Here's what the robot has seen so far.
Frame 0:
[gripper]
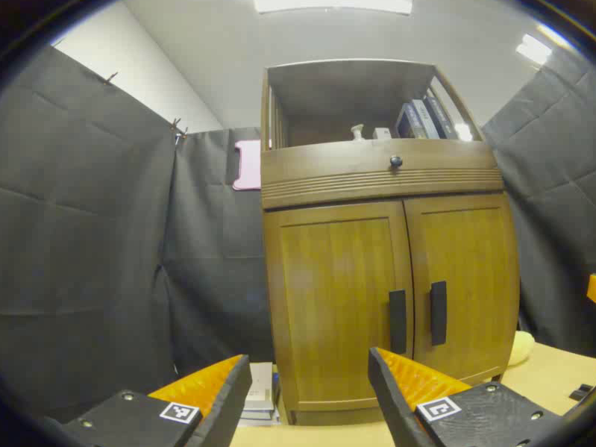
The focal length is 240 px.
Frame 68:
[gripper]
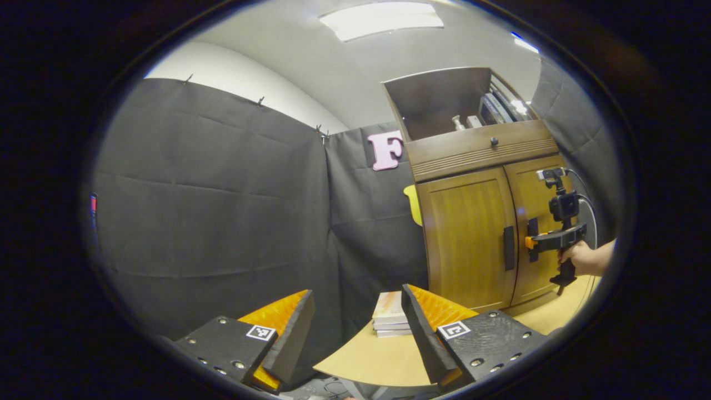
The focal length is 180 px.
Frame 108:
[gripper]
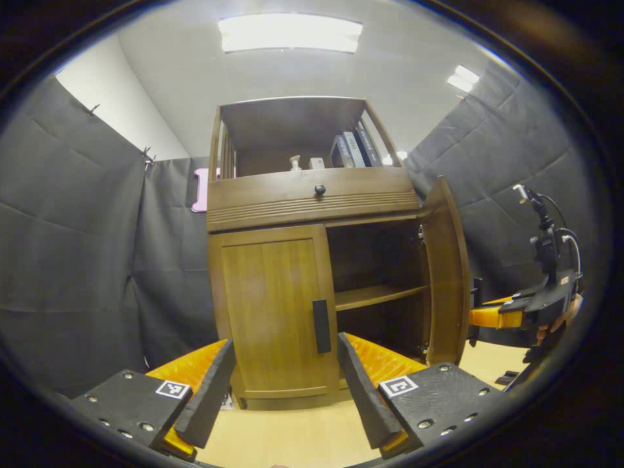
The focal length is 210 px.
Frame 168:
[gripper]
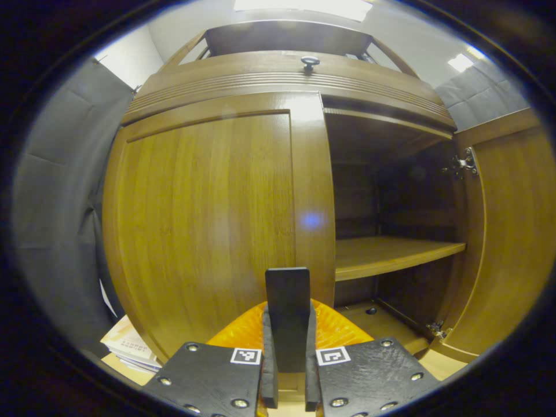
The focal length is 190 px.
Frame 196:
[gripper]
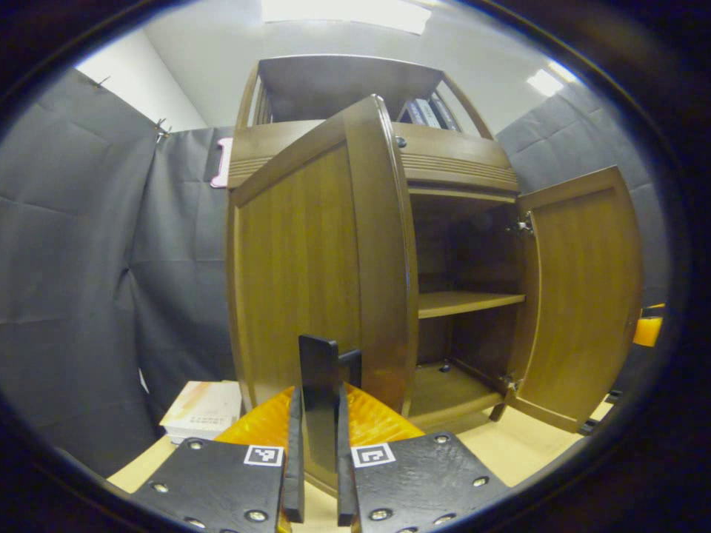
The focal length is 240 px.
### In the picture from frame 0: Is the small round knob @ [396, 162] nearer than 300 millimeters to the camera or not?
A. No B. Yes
A

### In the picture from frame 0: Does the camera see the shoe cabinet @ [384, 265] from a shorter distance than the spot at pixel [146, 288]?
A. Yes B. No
A

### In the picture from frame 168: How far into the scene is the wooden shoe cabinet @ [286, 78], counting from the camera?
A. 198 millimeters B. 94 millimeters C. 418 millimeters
A

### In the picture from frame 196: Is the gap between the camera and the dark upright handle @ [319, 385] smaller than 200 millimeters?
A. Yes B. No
A

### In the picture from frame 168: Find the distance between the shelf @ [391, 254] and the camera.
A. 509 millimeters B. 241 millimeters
B

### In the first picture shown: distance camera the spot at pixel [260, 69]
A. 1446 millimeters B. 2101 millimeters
B

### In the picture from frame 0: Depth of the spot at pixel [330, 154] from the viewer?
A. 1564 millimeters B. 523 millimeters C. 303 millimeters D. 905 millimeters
B

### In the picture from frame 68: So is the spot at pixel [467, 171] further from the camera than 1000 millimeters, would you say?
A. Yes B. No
B

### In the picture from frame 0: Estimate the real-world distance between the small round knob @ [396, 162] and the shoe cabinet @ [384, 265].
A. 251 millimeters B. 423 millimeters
A

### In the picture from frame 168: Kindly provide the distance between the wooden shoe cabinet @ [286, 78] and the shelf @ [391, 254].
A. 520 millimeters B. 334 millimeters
B

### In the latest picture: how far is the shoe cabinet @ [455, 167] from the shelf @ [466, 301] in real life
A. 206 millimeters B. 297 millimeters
B

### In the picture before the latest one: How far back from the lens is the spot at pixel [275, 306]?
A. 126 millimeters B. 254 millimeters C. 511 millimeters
A

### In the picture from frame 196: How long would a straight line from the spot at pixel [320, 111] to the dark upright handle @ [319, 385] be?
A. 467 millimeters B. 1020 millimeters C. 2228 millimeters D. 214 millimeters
B

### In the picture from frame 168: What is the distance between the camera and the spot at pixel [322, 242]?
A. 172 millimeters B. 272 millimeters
A

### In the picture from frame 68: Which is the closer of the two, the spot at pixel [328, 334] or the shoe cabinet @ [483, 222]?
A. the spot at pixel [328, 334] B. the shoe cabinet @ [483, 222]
B

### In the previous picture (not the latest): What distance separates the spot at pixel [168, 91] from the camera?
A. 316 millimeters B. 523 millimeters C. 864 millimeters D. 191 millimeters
D

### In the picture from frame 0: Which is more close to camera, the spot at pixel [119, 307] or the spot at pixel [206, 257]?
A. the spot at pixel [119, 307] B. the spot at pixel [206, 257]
A

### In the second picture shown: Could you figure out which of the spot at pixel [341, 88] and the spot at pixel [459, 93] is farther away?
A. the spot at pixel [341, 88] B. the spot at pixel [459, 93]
A

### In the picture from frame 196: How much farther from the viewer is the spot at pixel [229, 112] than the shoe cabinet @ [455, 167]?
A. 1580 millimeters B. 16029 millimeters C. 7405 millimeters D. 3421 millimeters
A

